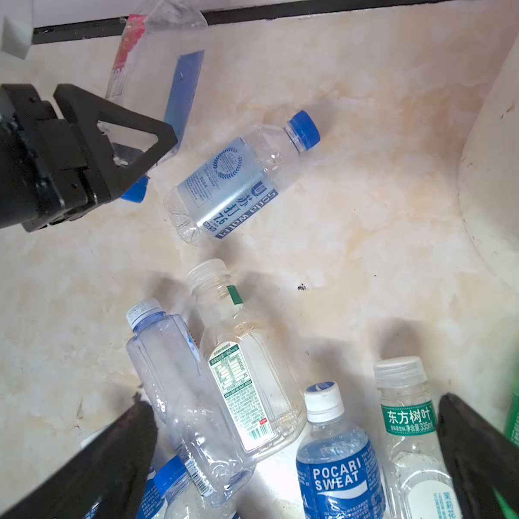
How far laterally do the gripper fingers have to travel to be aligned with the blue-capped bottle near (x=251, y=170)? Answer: 3.7 cm to the left.
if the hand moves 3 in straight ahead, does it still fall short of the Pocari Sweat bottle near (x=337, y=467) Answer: No.
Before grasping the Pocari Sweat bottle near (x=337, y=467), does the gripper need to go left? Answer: No.
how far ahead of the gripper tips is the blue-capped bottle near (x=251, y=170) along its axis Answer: Approx. 20.3 cm.
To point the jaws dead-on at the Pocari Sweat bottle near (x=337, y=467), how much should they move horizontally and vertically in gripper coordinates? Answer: 3.2 cm to the right, 14.0 cm down.
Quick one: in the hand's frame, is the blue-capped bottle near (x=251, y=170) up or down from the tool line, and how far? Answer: 2.7 cm up.
